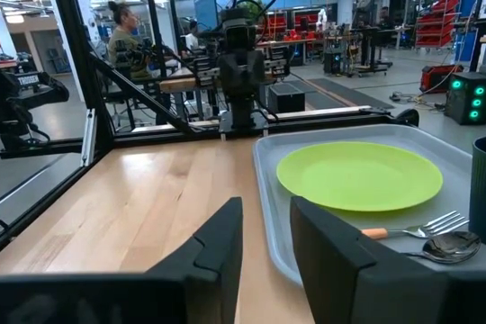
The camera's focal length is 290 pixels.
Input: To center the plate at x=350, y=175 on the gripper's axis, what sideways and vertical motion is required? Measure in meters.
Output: right: 0.169 m, down: 0.137 m
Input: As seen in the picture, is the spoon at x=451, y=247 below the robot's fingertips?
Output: yes
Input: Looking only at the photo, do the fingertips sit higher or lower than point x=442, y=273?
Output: higher
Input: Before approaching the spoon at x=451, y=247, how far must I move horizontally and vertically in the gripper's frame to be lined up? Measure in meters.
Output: right: 0.204 m, down: 0.131 m
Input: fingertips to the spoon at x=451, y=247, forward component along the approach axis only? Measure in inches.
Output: 6.0 in
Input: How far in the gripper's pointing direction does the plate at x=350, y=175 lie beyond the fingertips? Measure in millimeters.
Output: 350 mm
